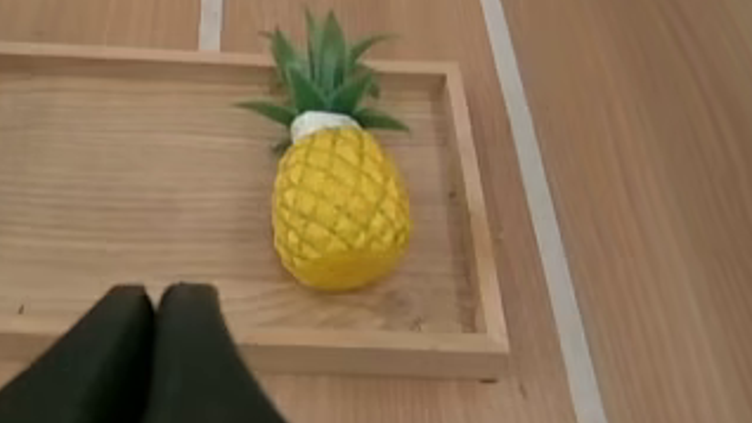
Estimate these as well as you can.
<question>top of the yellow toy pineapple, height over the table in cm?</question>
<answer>6.7 cm</answer>
